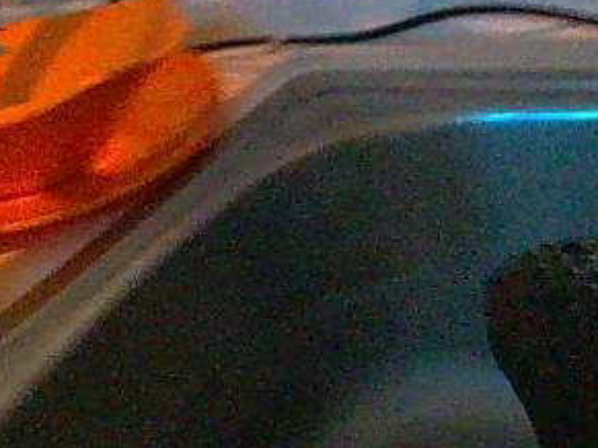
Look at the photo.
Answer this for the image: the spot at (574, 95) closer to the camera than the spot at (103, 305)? no
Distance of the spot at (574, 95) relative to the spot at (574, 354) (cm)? 32.6
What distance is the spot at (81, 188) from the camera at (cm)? 37.8
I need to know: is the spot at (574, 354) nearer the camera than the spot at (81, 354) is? yes
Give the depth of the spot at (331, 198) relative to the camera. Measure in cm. 40.7
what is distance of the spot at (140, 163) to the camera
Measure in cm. 38.8
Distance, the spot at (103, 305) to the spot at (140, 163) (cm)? 9.8
